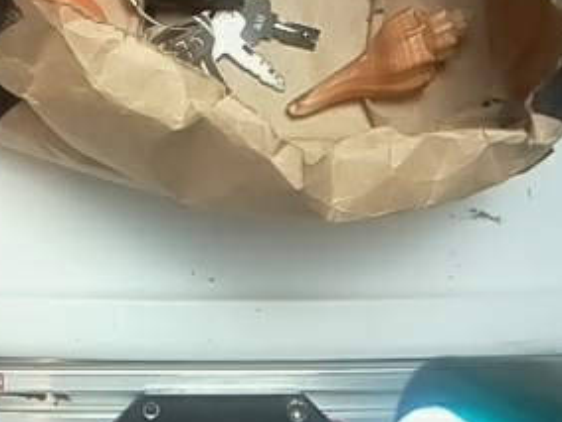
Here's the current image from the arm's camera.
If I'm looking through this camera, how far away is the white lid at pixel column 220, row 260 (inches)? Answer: Looks like 11.5 inches.
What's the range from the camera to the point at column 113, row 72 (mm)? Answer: About 175 millimetres.
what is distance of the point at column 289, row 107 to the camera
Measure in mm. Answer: It's about 302 millimetres away.
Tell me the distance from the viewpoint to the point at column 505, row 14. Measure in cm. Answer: That's 31.5 centimetres.
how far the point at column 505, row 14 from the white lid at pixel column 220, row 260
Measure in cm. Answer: 17.0 centimetres or so.
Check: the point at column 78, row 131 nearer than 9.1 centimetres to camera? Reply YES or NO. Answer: NO.
